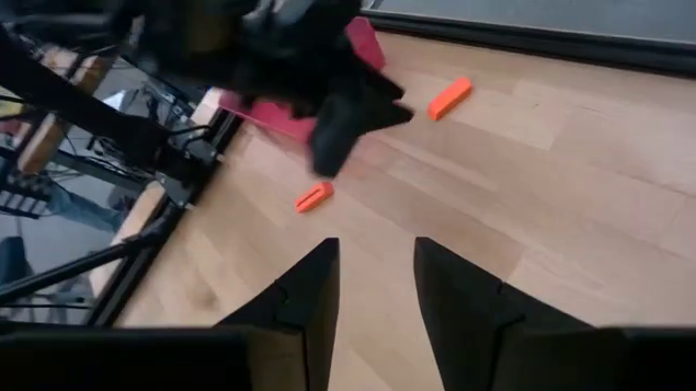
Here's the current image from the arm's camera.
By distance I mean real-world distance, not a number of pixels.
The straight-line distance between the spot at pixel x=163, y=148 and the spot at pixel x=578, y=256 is 61 cm.
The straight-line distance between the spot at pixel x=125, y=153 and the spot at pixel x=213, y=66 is 39 cm.
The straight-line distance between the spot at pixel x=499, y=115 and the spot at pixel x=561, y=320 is 37 cm.
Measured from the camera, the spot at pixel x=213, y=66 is 25 cm away.
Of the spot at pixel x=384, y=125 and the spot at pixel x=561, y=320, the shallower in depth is the spot at pixel x=561, y=320.
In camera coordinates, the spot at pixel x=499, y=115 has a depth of 39 cm.
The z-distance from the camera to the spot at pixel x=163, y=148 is 61 cm.
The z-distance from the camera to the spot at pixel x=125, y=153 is 55 cm.
